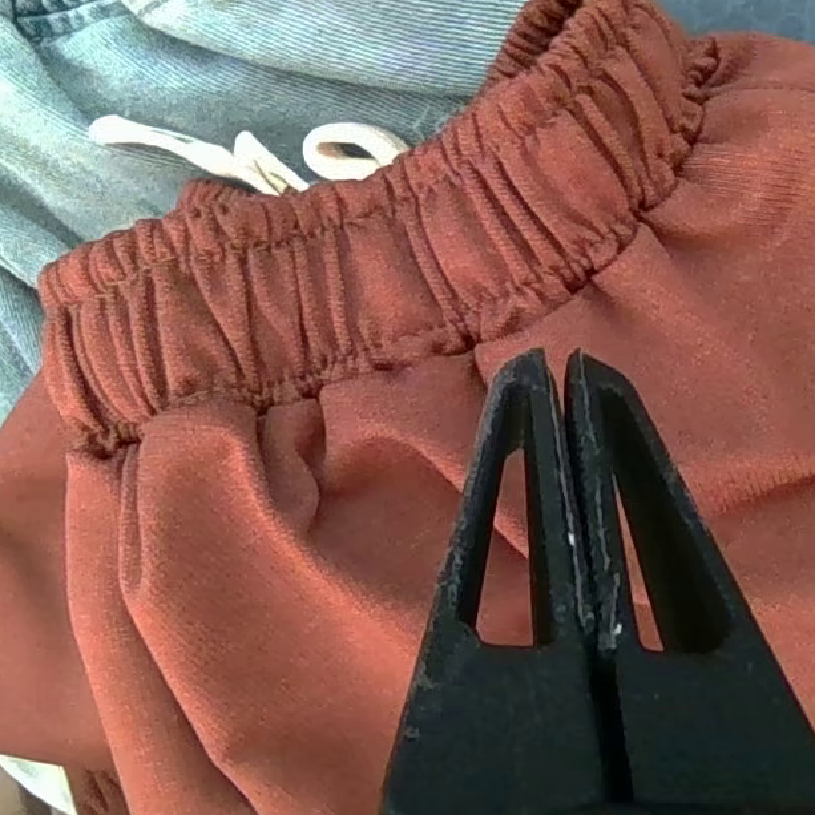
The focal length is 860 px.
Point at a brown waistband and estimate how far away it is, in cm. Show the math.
Position in the image: (257, 298)
Edges: (69, 420), (713, 49)
Span in the image = sqrt((713 - 69)**2 + (420 - 49)**2) = 743 px
True span ~ 14.3 cm
Depth = focal length * true span / span in the image = 860 * 14.3 / 743 = 16.6 cm
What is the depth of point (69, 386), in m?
0.160
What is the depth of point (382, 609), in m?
0.146
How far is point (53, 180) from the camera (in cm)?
24.5
